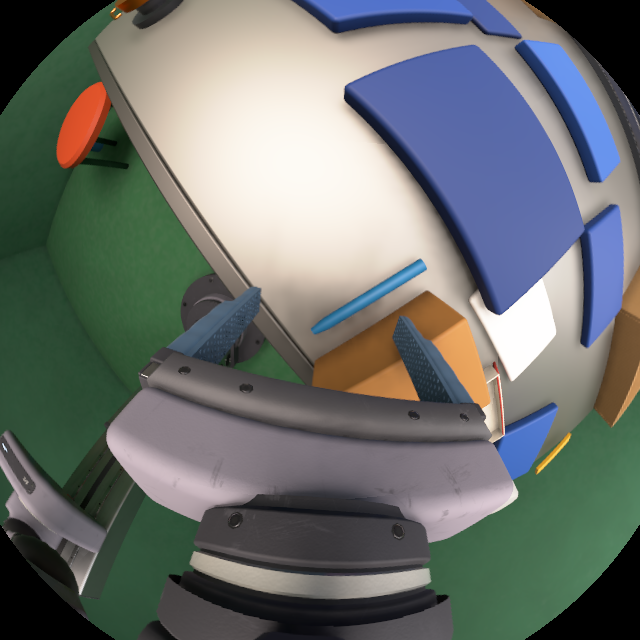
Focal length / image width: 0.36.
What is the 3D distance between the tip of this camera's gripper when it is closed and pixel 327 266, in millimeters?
80

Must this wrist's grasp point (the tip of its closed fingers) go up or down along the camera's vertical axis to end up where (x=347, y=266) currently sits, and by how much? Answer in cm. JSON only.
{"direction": "up", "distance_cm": 5.7}

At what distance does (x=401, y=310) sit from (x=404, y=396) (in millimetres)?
106

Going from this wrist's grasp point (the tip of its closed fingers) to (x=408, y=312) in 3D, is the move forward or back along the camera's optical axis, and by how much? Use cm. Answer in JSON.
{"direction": "forward", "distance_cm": 4.5}

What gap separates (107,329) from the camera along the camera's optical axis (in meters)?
1.177

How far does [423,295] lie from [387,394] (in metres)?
0.130

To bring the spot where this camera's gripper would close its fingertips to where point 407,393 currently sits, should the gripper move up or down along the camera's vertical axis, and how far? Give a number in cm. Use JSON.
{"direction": "down", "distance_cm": 7.9}

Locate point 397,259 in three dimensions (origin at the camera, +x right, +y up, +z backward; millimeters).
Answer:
(93, 72, -257)

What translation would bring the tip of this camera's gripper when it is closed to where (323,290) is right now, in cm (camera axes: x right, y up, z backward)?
(-0.4, 3.0, -6.8)

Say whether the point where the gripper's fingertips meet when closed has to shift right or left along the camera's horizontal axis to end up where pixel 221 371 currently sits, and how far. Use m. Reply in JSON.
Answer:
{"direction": "left", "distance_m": 0.043}

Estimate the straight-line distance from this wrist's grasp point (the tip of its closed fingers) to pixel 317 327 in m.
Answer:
0.075

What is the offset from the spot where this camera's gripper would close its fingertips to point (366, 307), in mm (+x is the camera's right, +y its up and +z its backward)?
(50, 10, -74)

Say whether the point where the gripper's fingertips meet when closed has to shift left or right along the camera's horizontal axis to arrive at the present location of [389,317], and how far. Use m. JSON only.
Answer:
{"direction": "right", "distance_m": 0.078}

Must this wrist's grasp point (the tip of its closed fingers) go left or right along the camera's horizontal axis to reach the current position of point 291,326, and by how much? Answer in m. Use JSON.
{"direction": "left", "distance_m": 0.045}

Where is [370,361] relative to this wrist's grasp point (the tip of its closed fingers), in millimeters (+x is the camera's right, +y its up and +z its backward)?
(43, -48, -18)

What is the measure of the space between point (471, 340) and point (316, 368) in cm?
18.6

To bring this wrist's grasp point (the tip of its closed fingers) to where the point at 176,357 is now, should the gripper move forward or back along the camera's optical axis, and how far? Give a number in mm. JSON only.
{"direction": "back", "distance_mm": 133}

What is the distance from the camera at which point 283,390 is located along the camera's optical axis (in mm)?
73

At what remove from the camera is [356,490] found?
0.142 ft

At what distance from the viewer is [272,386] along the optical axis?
0.074m
